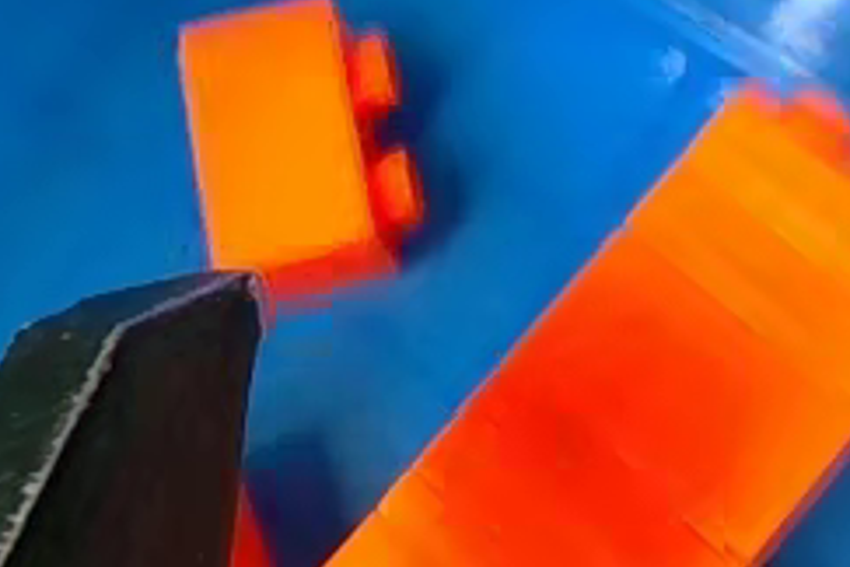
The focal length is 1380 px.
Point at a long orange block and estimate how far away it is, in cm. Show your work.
Location: (313, 211)
Edge pixels: (270, 4), (328, 285)
Size in the image = √((328 − 270)² + (285 − 4)²) = 287 px
True size ≈ 3.3 cm
Depth = focal length × true size / size in the image = 1380 × 3.3 / 287 = 15.9 cm
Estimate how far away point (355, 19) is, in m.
0.175
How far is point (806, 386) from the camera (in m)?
0.130
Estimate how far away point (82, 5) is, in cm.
17.9
